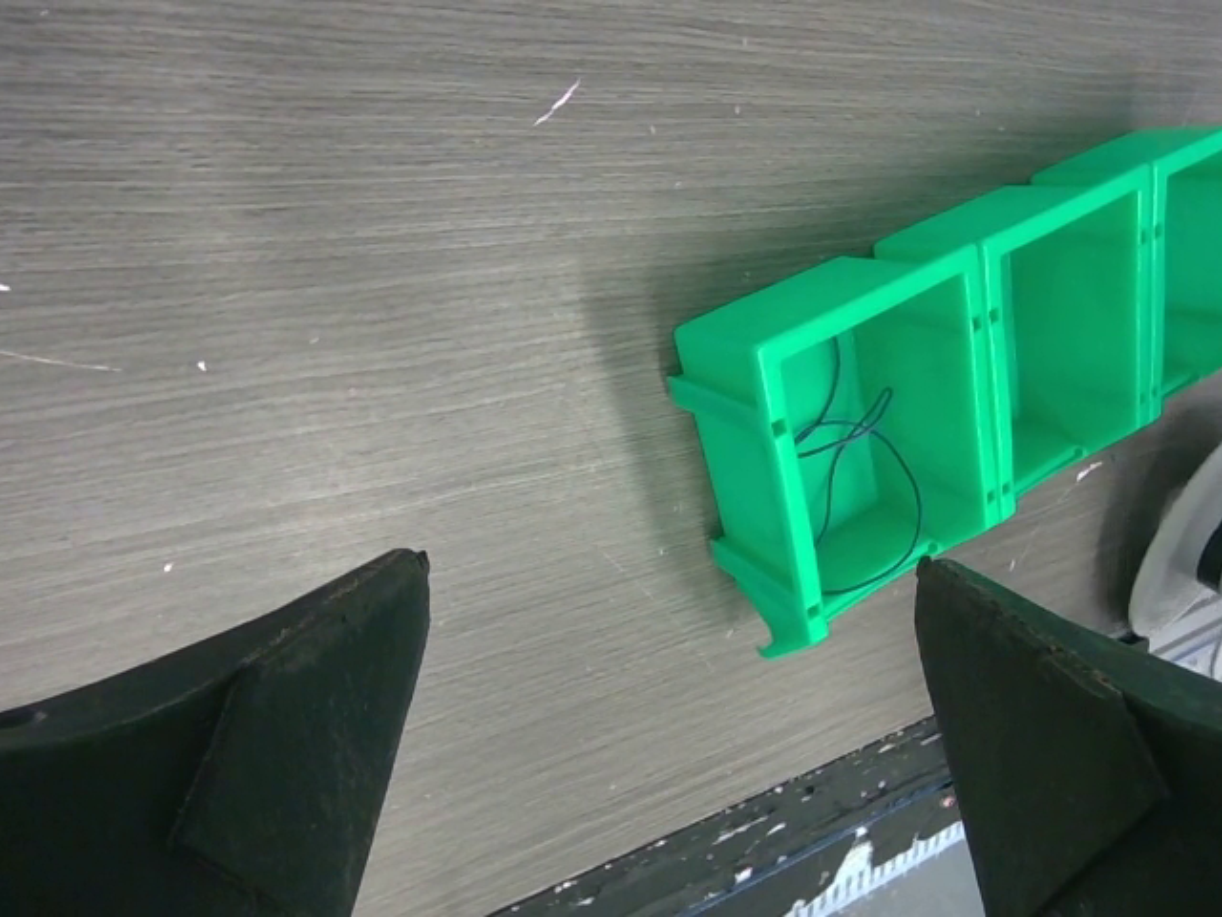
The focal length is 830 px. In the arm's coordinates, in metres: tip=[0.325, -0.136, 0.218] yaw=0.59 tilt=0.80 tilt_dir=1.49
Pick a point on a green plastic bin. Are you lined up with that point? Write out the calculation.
Green plastic bin: pixel (833, 323)
Spot straight below the gripper: (394, 389)
Offset right in the image ≈ 0.148 m
Offset up in the image ≈ 0.022 m
Image right, in the arm's axes = (cos(yaw), sin(yaw)) = (cos(0.59), sin(0.59)) = (0.831, 0.556)
Image up, in the arm's axes = (-sin(yaw), cos(yaw)) = (-0.556, 0.831)
Move = offset right * image right + offset up * image up = 0.148 * (0.831, 0.556) + 0.022 * (-0.556, 0.831) = (0.111, 0.101) m
Target = tip + move = (0.325, -0.136) + (0.111, 0.101) = (0.436, -0.035) m
Length of the move = sqrt(0.111^2 + 0.101^2) = 0.150 m
Lined up (within 0.02 m)? 0.150 >= 0.02, so no
